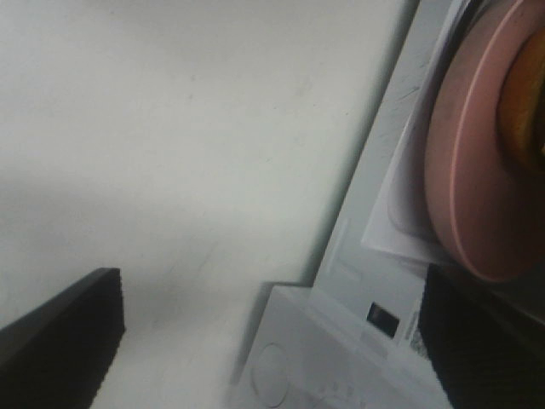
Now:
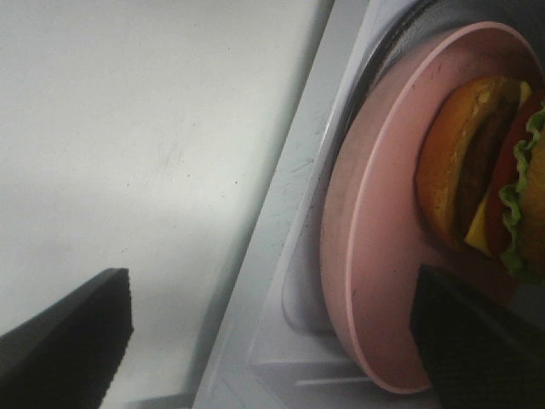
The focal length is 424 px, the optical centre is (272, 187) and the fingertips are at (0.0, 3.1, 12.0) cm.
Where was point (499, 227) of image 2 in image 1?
out of view
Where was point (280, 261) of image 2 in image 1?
[389, 168]
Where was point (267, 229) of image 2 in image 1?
[376, 146]
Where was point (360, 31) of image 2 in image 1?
out of view
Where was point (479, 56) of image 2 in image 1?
out of view
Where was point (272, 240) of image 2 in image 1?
[382, 153]
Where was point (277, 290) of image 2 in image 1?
[385, 193]
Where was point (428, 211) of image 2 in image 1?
[510, 131]
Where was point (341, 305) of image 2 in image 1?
[443, 195]
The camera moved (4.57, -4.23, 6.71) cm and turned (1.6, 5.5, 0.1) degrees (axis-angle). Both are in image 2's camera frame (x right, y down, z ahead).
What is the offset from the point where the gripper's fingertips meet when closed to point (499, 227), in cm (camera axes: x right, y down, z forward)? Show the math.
Match in image 1: out of view, so can't triangulate
Depth by eye ≈ 21.5 cm
Right of the camera = (x - centre x) × depth / focal length = (499 - 272) × 21.5 / 424 = 11.5 cm
Down from the camera = (y - centre y) × depth / focal length = (227 - 187) × 21.5 / 424 = 2.0 cm
From the fingertips = (right, down, depth) - fingertips = (11.5, 2.0, 21.5) - (0.0, 3.1, 12.0) = (11.5, -1.1, 9.5) cm
Between the fingers? no
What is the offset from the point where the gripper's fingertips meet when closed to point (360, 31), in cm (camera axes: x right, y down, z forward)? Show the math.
Match in image 1: out of view, so can't triangulate
Depth by eye ≈ 21.4 cm
Right of the camera = (x - centre x) × depth / focal length = (360 - 272) × 21.4 / 424 = 4.4 cm
Down from the camera = (y - centre y) × depth / focal length = (31 - 187) × 21.4 / 424 = -7.9 cm
From the fingertips = (right, down, depth) - fingertips = (4.4, -7.9, 21.4) - (0.0, 3.1, 12.0) = (4.4, -11.0, 9.4) cm
Between the fingers? no
